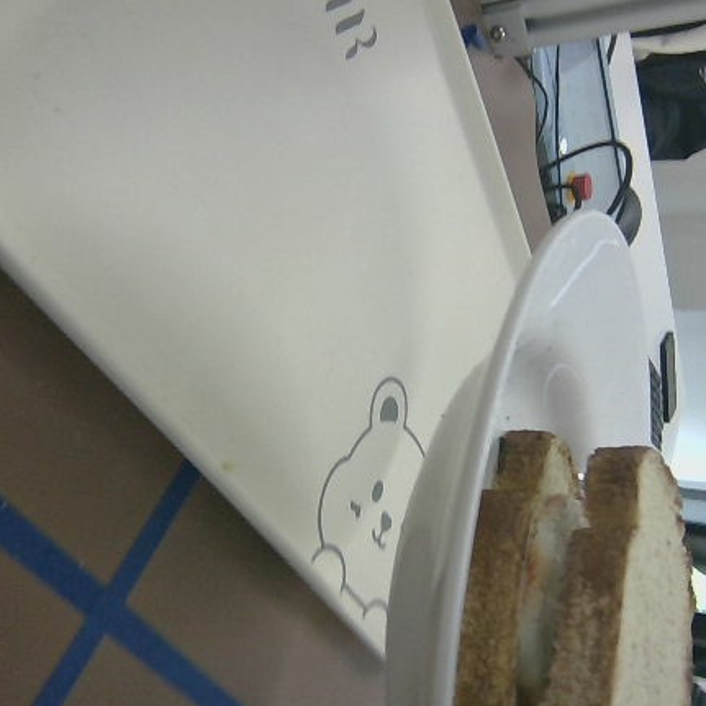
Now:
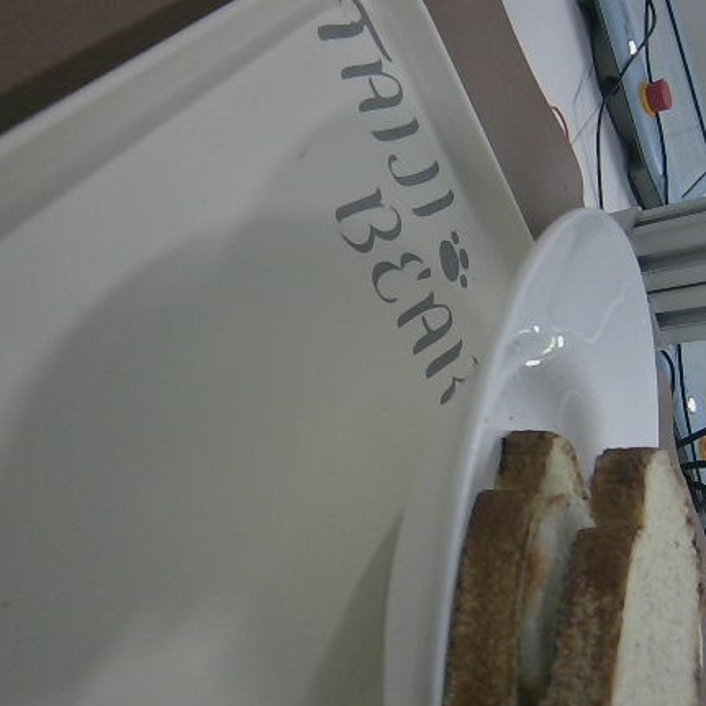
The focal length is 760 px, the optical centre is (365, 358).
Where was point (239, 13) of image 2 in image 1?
out of view
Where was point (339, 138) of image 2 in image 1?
out of view
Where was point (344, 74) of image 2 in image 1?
out of view
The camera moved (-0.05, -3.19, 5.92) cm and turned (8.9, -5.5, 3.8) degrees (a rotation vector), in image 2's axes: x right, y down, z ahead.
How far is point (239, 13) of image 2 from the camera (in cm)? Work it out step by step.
Match in image 1: out of view, so can't triangulate
Depth ≈ 20.6 cm
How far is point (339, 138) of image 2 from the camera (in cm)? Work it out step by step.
Match in image 1: out of view, so can't triangulate
Depth ≈ 23.4 cm
